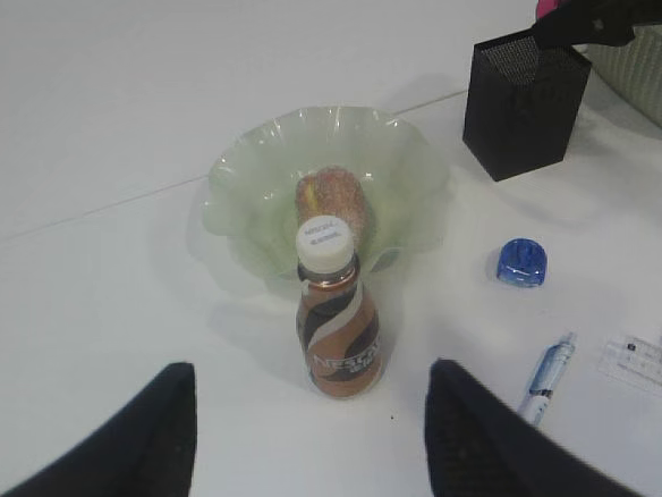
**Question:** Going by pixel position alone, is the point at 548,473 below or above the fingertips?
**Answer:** below

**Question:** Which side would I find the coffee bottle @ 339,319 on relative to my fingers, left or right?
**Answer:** right

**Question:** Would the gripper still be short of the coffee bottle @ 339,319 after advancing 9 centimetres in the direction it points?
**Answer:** yes

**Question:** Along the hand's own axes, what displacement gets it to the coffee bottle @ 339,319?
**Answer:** right: 2.0 centimetres, down: 8.8 centimetres, forward: 20.5 centimetres

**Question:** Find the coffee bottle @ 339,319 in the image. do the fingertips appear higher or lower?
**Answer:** lower

